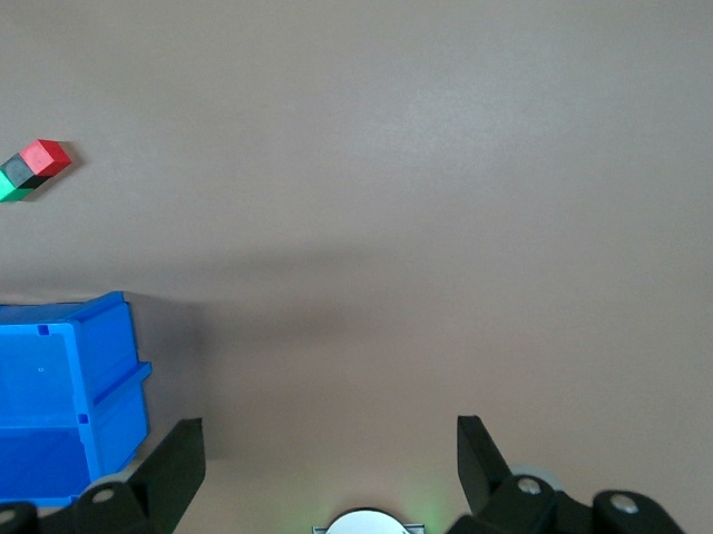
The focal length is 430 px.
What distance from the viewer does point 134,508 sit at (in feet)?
0.33

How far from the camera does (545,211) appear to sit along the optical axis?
588mm

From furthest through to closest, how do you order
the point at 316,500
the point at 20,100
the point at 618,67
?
the point at 316,500, the point at 20,100, the point at 618,67

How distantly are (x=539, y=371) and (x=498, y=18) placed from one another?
1.601 ft

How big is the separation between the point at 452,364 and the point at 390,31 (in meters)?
0.47

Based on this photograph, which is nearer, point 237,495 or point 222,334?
point 222,334

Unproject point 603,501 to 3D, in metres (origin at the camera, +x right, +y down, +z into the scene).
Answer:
(0.055, 0.053, 0.097)

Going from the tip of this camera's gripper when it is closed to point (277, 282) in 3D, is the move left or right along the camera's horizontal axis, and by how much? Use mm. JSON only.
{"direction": "left", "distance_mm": 108}

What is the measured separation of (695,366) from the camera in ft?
2.04

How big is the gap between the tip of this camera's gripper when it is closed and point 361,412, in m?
0.53

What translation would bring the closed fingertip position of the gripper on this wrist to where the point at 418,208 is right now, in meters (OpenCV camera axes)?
(0.092, -0.143, 0.433)

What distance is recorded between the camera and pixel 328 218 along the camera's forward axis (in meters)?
0.61

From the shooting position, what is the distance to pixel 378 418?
26.36 inches

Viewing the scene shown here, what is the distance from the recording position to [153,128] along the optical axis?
593 mm

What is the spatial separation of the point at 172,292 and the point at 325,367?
257 millimetres

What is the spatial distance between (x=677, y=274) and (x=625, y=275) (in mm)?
71

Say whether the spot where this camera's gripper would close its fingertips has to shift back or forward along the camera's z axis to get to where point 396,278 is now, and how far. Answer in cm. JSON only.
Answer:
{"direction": "forward", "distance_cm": 45.6}

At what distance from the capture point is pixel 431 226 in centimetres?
60.1

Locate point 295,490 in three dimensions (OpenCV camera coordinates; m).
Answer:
(-0.105, 0.365, 0.706)

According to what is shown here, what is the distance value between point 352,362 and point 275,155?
321 mm

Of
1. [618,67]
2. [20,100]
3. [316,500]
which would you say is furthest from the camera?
[316,500]

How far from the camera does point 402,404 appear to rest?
66.2cm

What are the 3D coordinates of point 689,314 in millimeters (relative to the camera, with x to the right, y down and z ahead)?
(469, 65, 607)

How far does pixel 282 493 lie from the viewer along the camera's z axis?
2.328ft

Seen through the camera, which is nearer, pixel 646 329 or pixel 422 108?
pixel 422 108

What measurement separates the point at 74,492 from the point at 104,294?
0.27 meters

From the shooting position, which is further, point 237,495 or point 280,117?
point 237,495
